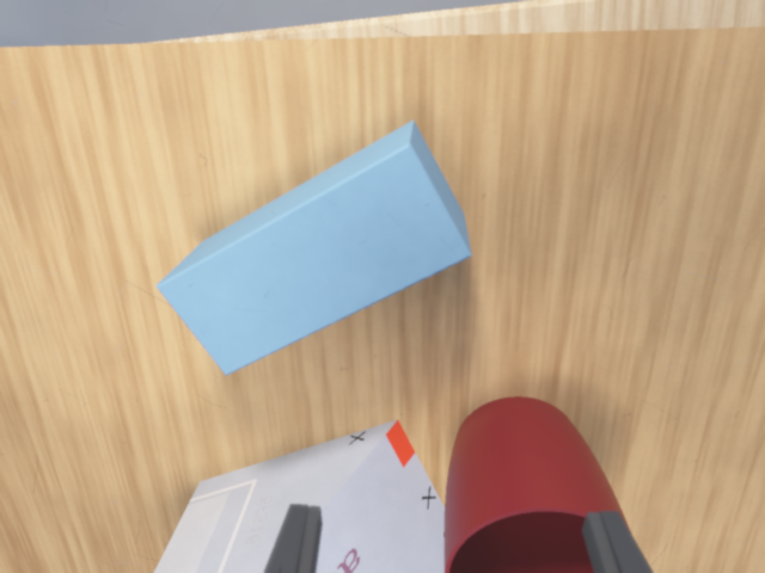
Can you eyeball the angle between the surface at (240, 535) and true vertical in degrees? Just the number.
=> 0
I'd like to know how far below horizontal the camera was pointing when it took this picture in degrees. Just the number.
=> 65
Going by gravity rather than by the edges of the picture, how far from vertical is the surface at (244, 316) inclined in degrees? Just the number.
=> 90
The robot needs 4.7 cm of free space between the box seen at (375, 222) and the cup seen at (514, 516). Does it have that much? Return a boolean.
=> true
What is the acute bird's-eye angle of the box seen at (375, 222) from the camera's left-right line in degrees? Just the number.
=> 30
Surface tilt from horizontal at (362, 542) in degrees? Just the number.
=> 55
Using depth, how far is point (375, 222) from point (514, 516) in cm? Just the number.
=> 15.8
